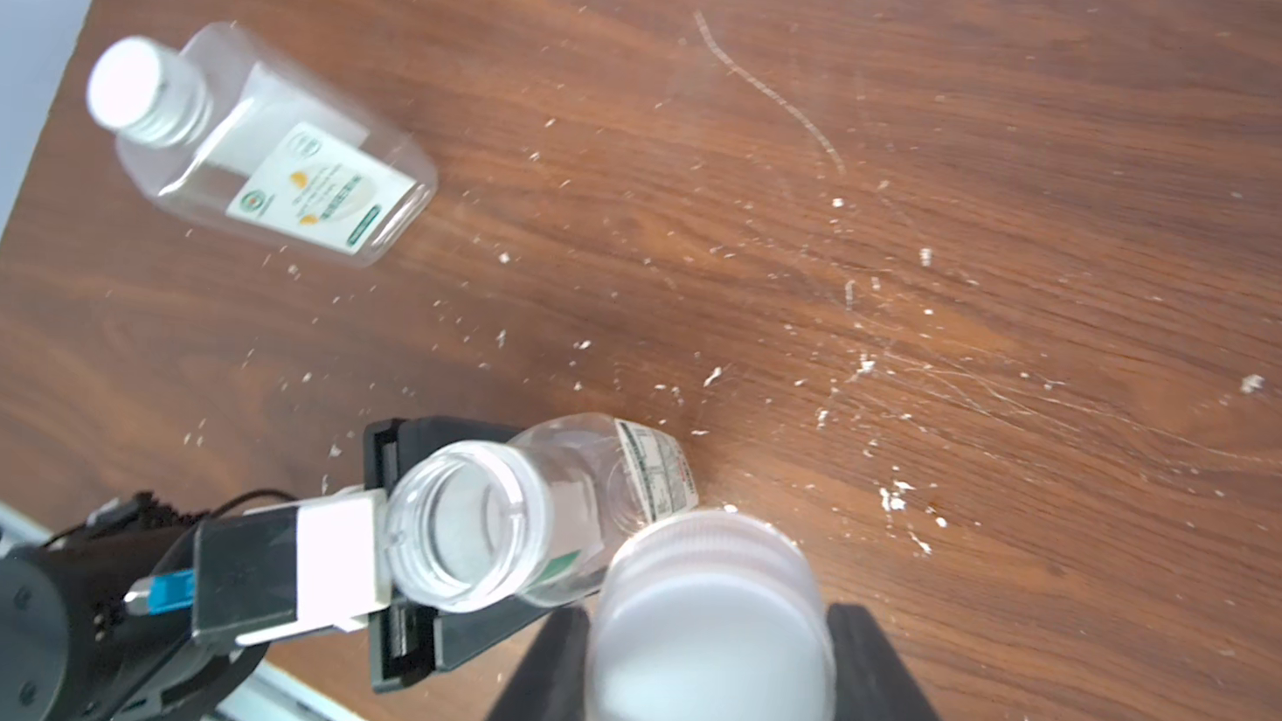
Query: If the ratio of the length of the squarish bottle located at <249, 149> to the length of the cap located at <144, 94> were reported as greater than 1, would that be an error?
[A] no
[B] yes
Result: [A] no
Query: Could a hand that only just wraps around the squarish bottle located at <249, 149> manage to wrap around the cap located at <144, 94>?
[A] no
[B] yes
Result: [B] yes
